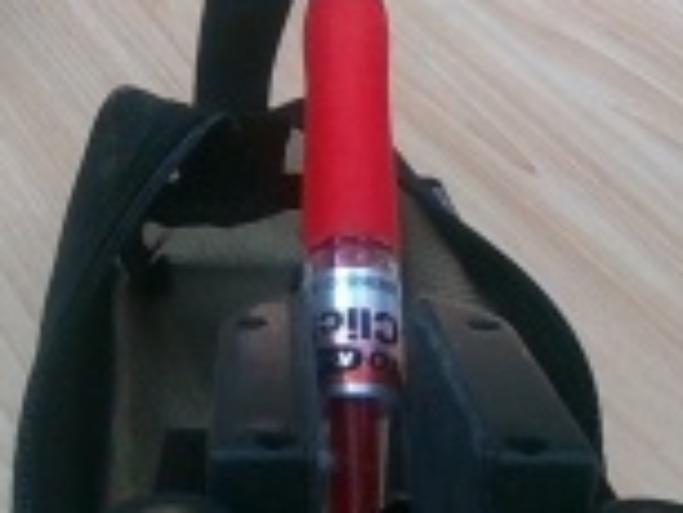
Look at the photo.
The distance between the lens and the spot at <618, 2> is 38.0 centimeters.
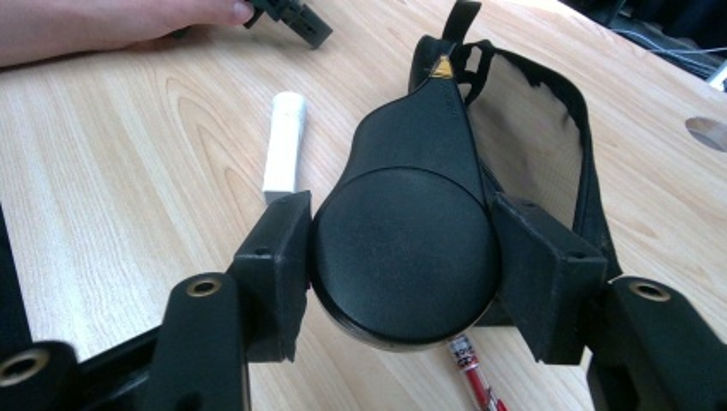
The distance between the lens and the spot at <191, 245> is 22.1 centimeters.
